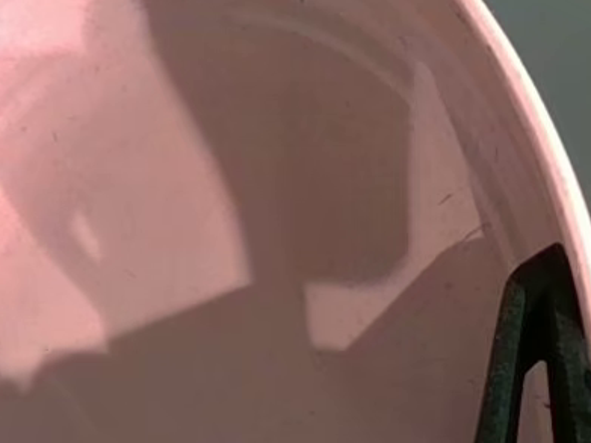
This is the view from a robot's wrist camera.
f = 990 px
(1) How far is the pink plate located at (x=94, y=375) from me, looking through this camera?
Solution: The pink plate located at (x=94, y=375) sits about 8.1 in away.
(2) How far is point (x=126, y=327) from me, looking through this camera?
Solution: Point (x=126, y=327) sits about 7.9 in away.
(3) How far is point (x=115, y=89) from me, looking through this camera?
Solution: Point (x=115, y=89) sits about 7.8 in away.
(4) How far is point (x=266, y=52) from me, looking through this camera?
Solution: Point (x=266, y=52) sits about 7.0 in away.
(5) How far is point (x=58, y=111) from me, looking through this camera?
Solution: Point (x=58, y=111) sits about 8.1 in away.
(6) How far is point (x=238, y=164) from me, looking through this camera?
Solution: Point (x=238, y=164) sits about 7.3 in away.
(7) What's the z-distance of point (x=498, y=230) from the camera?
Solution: Close to 5.8 in.
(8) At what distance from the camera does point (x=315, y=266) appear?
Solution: Its depth is about 6.8 in.
